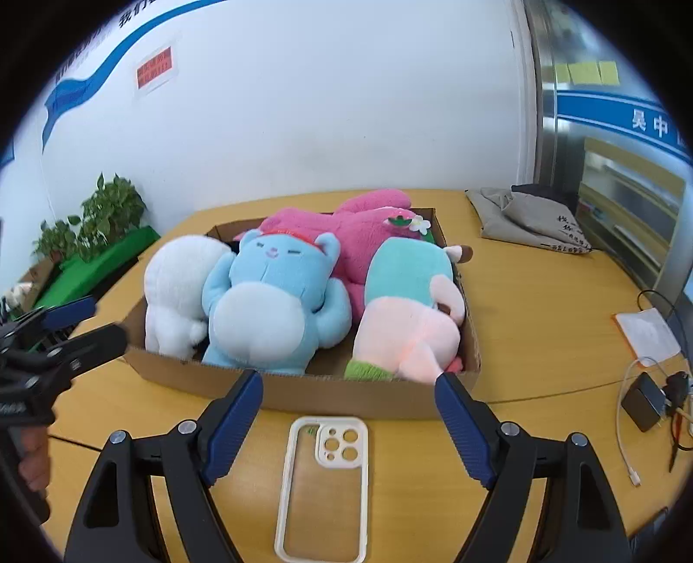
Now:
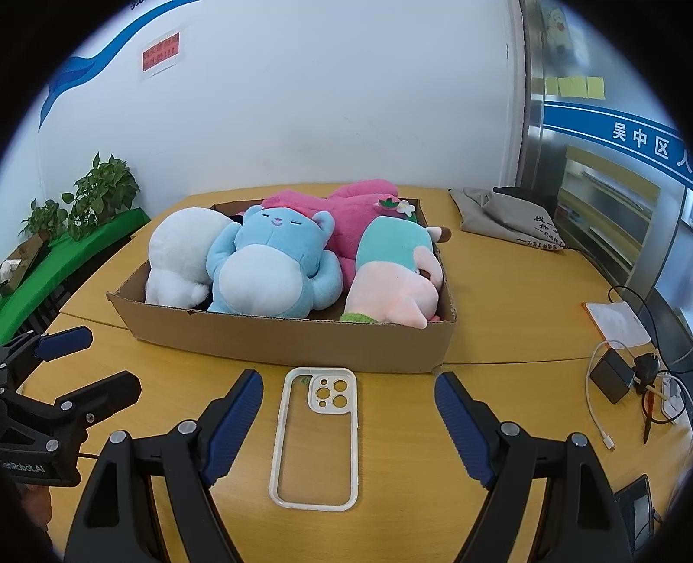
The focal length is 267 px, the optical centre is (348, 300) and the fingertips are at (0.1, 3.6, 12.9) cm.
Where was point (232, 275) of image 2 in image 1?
[226, 318]
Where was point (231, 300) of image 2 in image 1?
[227, 346]
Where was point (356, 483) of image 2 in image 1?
[365, 541]
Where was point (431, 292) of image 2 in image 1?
[451, 333]
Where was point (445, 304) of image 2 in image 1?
[468, 346]
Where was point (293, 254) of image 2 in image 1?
[293, 289]
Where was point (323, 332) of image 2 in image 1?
[327, 388]
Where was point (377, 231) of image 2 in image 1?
[388, 258]
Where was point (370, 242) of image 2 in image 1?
[380, 271]
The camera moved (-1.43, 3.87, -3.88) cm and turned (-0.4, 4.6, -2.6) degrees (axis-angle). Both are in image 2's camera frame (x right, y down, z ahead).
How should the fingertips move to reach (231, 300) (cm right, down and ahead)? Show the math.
Same point in image 1: (227, 346)
Lens distortion: too large to triangulate
Depth by eye ≈ 27.9 cm
Right of the camera ≈ -13.1 cm
Down from the camera ≈ 0.0 cm
Offset = (right, down, depth) − fingertips = (-13.1, 0.0, 27.9) − (0.1, 3.6, 12.9) = (-13.2, -3.6, 15.0) cm
Between the fingers? no
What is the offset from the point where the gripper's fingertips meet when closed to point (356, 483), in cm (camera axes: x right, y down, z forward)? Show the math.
Same point in image 1: (365, 541)
Lens distortion: too large to triangulate
Depth by eye ≈ 19.2 cm
Right of the camera ≈ 0.7 cm
Down from the camera ≈ 15.9 cm
Offset = (right, down, depth) − fingertips = (0.7, 15.9, 19.2) − (0.1, 3.6, 12.9) = (0.6, 12.3, 6.3) cm
Between the fingers? no
